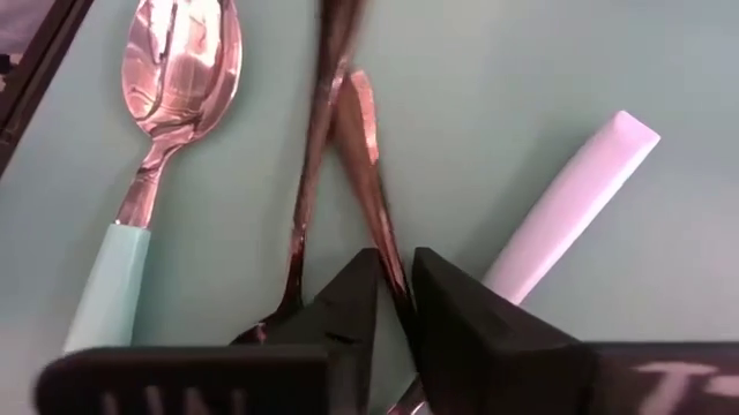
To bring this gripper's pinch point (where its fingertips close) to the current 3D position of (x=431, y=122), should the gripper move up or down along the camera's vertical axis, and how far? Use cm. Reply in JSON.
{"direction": "up", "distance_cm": 4.0}

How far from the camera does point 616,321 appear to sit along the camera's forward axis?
8.7 cm

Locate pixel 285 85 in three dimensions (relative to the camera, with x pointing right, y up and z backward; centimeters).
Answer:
(-2.2, 3.2, -9.9)

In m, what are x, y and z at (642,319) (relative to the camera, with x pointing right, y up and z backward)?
(0.065, -0.027, -0.088)

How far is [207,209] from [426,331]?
63 mm

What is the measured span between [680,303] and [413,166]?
0.235 ft

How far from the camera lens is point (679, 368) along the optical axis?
3.6cm

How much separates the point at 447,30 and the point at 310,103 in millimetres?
41

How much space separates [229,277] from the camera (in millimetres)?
93

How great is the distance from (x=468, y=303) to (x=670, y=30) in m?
0.10

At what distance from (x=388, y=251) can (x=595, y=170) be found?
52mm

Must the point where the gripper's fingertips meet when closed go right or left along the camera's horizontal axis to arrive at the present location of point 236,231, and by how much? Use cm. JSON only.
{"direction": "left", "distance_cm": 4.4}

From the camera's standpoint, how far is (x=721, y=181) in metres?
0.09

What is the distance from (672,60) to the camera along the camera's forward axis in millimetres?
99

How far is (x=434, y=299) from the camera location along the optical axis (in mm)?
86

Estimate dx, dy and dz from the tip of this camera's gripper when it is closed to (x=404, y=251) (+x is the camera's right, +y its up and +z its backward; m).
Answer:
(-0.002, 0.008, 0.017)

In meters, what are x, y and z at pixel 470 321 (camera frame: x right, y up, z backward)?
(0.018, -0.020, -0.068)

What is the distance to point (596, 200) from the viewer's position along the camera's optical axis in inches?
3.38

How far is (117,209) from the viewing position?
9.6cm

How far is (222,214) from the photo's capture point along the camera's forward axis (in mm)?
95

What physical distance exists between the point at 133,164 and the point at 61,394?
0.255 feet

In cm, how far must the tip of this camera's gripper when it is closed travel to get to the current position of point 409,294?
1.5
